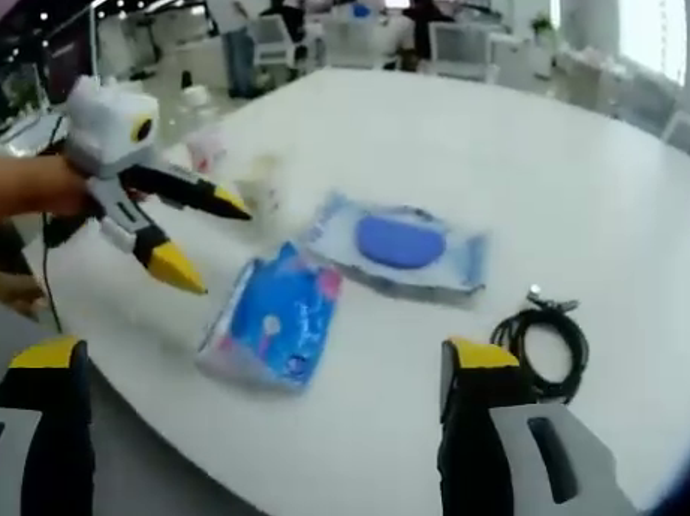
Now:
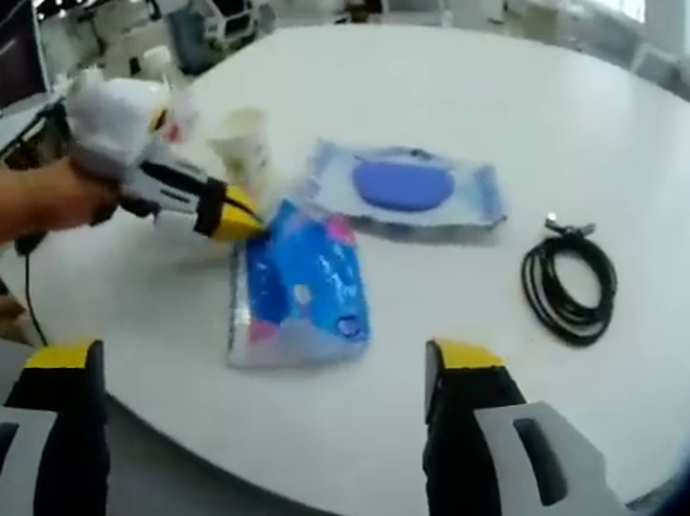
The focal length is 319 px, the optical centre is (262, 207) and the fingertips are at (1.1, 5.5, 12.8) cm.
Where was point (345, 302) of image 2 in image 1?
[303, 345]
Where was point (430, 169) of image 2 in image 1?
[427, 231]
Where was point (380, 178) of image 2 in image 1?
[379, 233]
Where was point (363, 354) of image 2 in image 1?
[305, 392]
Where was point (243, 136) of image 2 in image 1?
[260, 180]
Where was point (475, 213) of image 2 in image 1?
[458, 277]
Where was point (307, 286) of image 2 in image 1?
[279, 320]
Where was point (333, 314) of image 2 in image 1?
[287, 352]
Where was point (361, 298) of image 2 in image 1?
[320, 345]
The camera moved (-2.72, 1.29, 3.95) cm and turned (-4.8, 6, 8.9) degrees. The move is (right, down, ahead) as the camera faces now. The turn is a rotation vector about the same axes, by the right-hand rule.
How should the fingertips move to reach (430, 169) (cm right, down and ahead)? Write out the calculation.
Match in image 1: (427, 231)
Lens distortion: large, but it has little effect on this depth
With the camera's turn undone = (427, 231) rotated by (4.8, -6, -8.9) degrees = (386, 182)
Shift in x = 386 - 430 = -44 px
Pixels from centre = 386 - 262 = 124 px
Depth = (focal length × move right - pixels from centre × move ahead) / shift = (319 × (-2.72) - 124 × 3.95) / (-44) = (-867.68 - 489.8) / (-44) = -1357.48 / (-44) = 30.9 cm
Right of the camera ≈ 18.1 cm
Down from the camera ≈ -4.0 cm
From the fingertips = (right, down, depth) - fingertips = (18.1, -4.0, 30.9) - (1.1, 5.5, 12.8) = (17.0, -9.5, 18.1) cm
If I closed now, would that point be between the fingertips? no
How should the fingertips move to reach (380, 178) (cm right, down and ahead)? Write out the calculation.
Match in image 1: (379, 233)
Lens distortion: small
With the camera's turn undone = (379, 233) rotated by (4.8, -6, -8.9) degrees = (343, 191)
Shift in x = 343 - 380 = -37 px
Pixels from centre = 343 - 262 = 81 px
Depth = (focal length × move right - pixels from centre × move ahead) / shift = (319 × (-2.72) - 81 × 3.95) / (-37) = (-867.68 - 319.95) / (-37) = -1187.63 / (-37) = 32.1 cm
Right of the camera ≈ 12.6 cm
Down from the camera ≈ -3.0 cm
From the fingertips = (right, down, depth) - fingertips = (12.6, -3.0, 32.1) - (1.1, 5.5, 12.8) = (11.5, -8.5, 19.3) cm
If I closed now, would that point be between the fingertips? no
